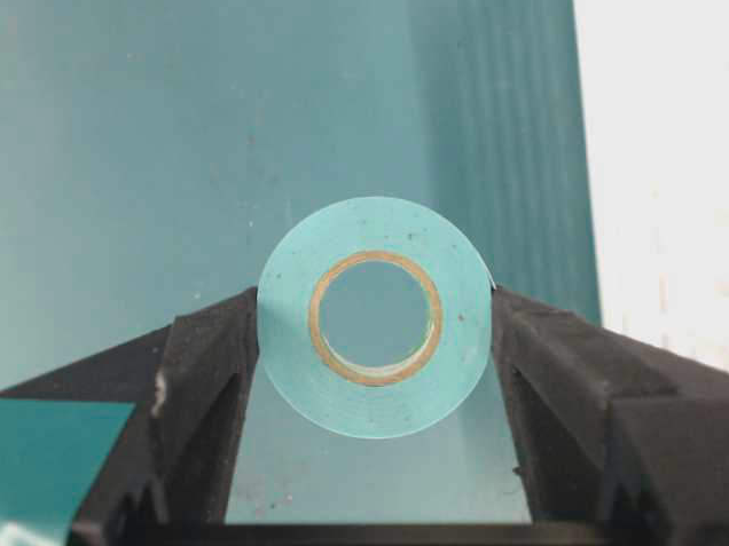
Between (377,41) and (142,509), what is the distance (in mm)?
188

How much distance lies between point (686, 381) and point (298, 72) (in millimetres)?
178

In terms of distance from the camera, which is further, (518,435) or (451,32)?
(451,32)

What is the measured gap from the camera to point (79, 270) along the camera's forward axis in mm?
244

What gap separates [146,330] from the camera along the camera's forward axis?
248 millimetres

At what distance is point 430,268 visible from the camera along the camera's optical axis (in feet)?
0.50

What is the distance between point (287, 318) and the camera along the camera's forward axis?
0.15 metres

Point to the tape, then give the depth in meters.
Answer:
(375,316), 0.254 meters

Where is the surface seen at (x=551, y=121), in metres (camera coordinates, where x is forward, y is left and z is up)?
(0.252, -0.063, 0.051)

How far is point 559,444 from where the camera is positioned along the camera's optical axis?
0.12 meters

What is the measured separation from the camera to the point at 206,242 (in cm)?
24.7

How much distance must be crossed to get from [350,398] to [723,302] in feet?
0.29

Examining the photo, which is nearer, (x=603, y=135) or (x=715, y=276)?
(x=715, y=276)

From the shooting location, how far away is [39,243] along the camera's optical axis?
24.2cm

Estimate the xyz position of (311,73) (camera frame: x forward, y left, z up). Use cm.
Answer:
(24.3, 1.7, 6.5)

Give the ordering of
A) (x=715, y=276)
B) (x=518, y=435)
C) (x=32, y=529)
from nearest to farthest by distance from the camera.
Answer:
(x=32, y=529) < (x=518, y=435) < (x=715, y=276)

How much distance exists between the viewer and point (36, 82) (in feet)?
0.78

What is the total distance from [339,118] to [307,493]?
0.13 meters
